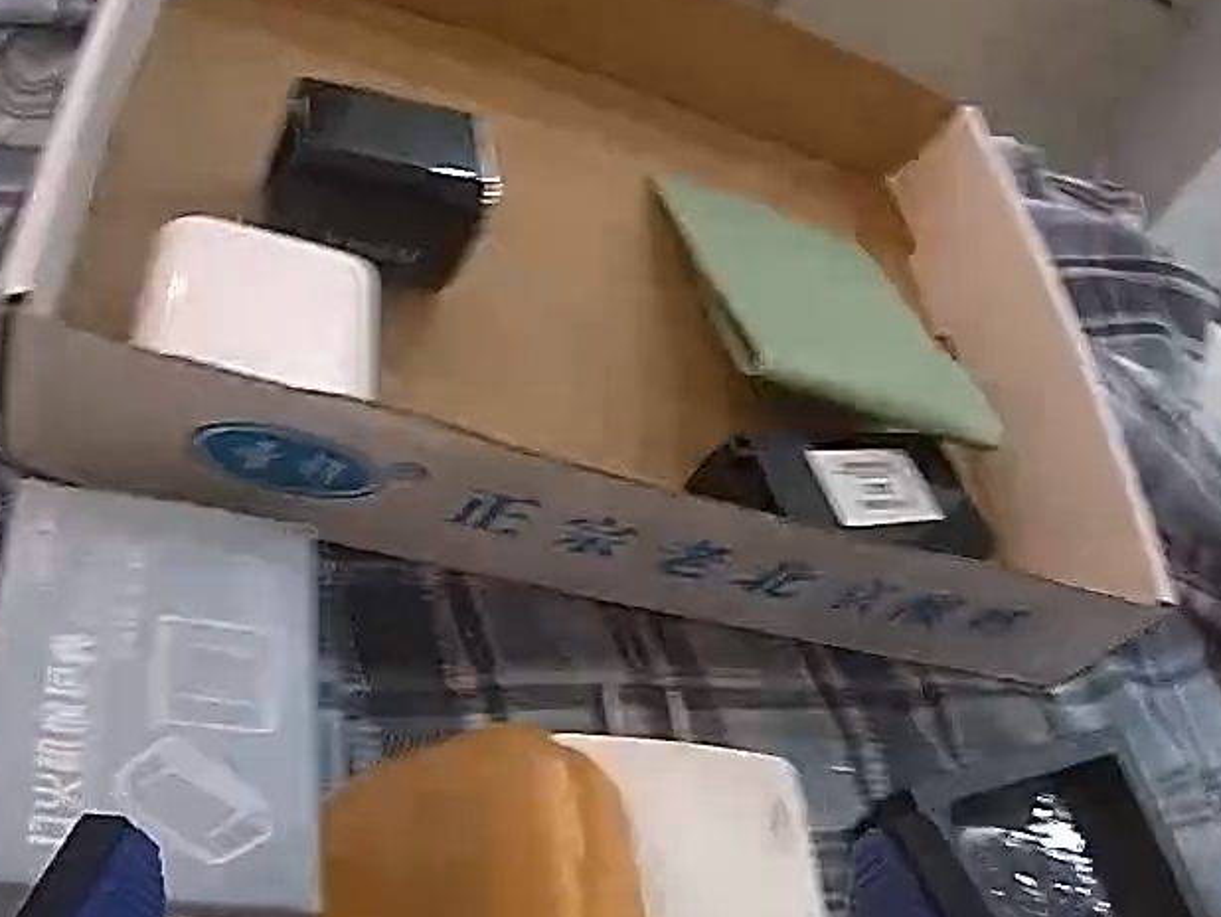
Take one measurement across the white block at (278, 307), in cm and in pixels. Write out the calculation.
True span ≈ 4.1 cm
Opposite edges: (145, 274), (379, 333)
Span in pixels = √((379 - 145)² + (333 - 274)²) = 241 px
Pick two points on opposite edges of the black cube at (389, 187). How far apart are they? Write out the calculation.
True span ≈ 4.4 cm
Opposite edges: (276, 148), (485, 220)
Span in pixels = √((485 - 276)² + (220 - 148)²) = 221 px
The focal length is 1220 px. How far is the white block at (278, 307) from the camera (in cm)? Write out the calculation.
Distance from the camera = focal length · true span / span in pixels = 1220 · 4.1 / 241 = 20.8 cm
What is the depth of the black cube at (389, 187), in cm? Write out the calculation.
Distance from the camera = focal length · true span / span in pixels = 1220 · 4.4 / 221 = 24.3 cm
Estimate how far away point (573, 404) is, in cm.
25.4
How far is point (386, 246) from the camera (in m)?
0.240
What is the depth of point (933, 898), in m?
0.093
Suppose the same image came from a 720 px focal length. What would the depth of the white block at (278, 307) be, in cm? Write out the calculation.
Distance from the camera = focal length · true span / span in pixels = 720 · 4.1 / 241 = 12.2 cm
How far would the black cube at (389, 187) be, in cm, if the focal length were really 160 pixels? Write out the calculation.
Distance from the camera = focal length · true span / span in pixels = 160 · 4.4 / 221 = 3.2 cm
